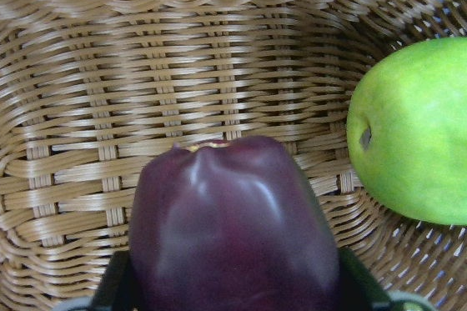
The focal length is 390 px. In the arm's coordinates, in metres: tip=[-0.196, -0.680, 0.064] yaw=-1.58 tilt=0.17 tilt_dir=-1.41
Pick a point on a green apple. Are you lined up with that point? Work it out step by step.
Green apple: pixel (413, 132)
Spot straight below the gripper: (230, 263)
Offset right in the picture ≈ 0.073 m
Offset up in the picture ≈ 0.052 m
Picture right, in the arm's axes = (cos(yaw), sin(yaw)) = (cos(-1.58), sin(-1.58)) = (-0.009, -1.000)
Picture up, in the arm's axes = (-sin(yaw), cos(yaw)) = (1.000, -0.009)
Move = offset right × picture right + offset up × picture up = 0.073 × (-0.009, -1.000) + 0.052 × (1.000, -0.009) = (0.051, -0.073) m
New position = tip + move = (-0.196, -0.680) + (0.051, -0.073) = (-0.145, -0.753) m
Distance to move = √(0.051² + (-0.073)²) = 0.089 m
Lined up (within 0.02 m)? 0.089 ≥ 0.02, so no
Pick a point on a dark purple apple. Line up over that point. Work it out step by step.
Dark purple apple: pixel (233, 233)
Spot straight below the gripper: (230, 263)
Offset right in the picture ≈ -0.004 m
Offset up in the picture ≈ 0.021 m
Picture right, in the arm's axes = (cos(yaw), sin(yaw)) = (cos(-1.58), sin(-1.58)) = (-0.009, -1.000)
Picture up, in the arm's axes = (-sin(yaw), cos(yaw)) = (1.000, -0.009)
Move = offset right × picture right + offset up × picture up = -0.004 × (-0.009, -1.000) + 0.021 × (1.000, -0.009) = (0.021, 0.004) m
New position = tip + move = (-0.196, -0.680) + (0.021, 0.004) = (-0.175, -0.676) m
Distance to move = √(0.021² + 0.004²) = 0.021 m
Already lined up (within 0.02 m)? 0.021 ≥ 0.02, so no
